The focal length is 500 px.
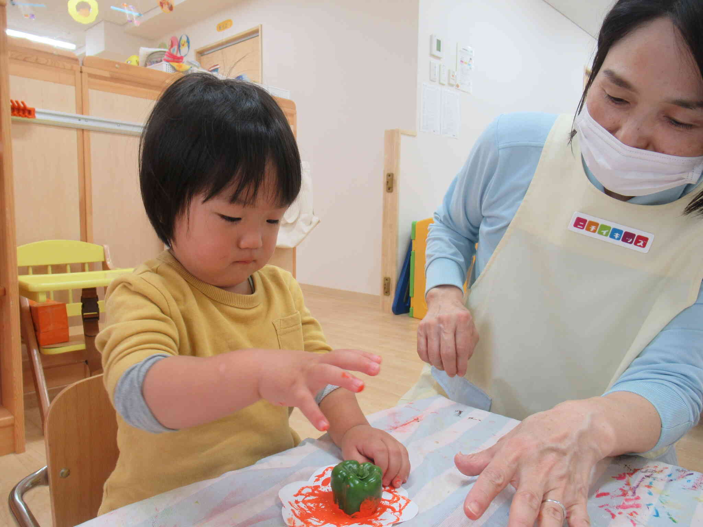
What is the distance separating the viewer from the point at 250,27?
494 centimetres

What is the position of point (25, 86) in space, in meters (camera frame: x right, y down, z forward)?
(-1.38, -0.75, 2.13)

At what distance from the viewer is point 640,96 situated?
717mm

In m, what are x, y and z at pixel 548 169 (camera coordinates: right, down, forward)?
(0.35, -0.17, 0.89)

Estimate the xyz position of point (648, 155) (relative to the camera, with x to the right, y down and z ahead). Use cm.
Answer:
(45, -16, 75)

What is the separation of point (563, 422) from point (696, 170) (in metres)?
0.45

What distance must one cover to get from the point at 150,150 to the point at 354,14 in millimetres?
3816

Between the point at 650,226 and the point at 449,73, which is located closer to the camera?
the point at 650,226

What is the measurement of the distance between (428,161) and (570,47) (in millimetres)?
2532

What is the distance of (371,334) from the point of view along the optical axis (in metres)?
3.24

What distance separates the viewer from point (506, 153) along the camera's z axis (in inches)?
37.1

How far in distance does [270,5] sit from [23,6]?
1995 millimetres

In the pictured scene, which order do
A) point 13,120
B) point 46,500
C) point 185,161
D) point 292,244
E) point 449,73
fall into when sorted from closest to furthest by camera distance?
1. point 185,161
2. point 46,500
3. point 13,120
4. point 292,244
5. point 449,73

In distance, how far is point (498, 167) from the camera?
95 centimetres

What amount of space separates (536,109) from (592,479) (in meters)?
4.63

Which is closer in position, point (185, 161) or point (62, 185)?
point (185, 161)

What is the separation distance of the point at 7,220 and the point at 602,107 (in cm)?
169

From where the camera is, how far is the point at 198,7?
5.20 metres

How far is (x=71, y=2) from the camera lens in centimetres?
342

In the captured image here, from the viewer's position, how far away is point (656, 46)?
2.24 ft

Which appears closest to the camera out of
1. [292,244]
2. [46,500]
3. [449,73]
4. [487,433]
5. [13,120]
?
[487,433]

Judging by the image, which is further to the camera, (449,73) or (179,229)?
(449,73)

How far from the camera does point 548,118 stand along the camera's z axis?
963mm
